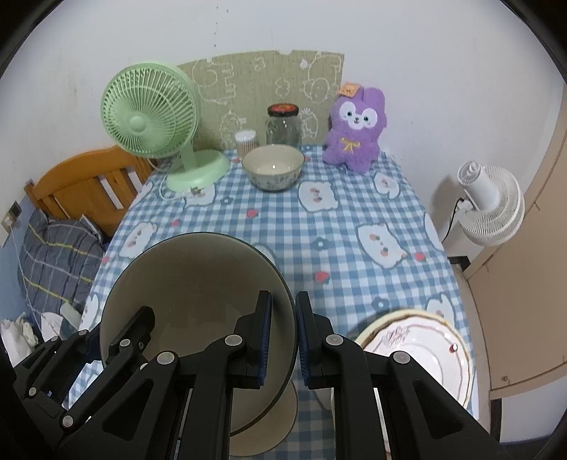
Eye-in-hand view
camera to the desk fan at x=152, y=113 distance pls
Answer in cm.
Approximately 27.1 cm

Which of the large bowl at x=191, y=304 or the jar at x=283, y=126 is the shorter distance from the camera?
The large bowl

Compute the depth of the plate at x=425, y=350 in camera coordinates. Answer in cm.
Approximately 21.9 cm

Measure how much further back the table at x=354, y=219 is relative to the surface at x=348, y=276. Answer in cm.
Approximately 7.1 cm

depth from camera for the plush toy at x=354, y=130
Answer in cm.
Approximately 42.6 cm

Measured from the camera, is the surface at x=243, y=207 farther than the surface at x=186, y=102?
Yes

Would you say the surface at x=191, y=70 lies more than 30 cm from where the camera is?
Yes

